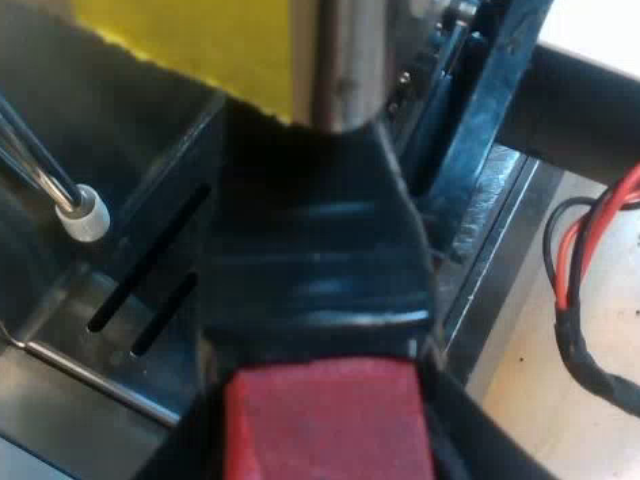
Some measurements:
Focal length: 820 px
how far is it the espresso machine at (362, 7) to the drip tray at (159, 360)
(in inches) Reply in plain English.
7.5 in or so.

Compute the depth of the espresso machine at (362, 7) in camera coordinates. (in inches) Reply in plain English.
It's about 2.8 in away.

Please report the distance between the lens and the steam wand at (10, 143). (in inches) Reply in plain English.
Estimated at 8.2 in.

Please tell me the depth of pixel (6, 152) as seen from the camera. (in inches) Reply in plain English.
It's about 8.3 in away.

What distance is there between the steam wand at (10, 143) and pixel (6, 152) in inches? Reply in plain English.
Estimated: 0.2 in.

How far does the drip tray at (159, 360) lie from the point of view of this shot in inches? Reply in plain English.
I'd say 9.7 in.

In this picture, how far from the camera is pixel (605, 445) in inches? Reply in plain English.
I'd say 11.7 in.

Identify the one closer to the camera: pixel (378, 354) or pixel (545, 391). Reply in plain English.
Pixel (378, 354) is closer.

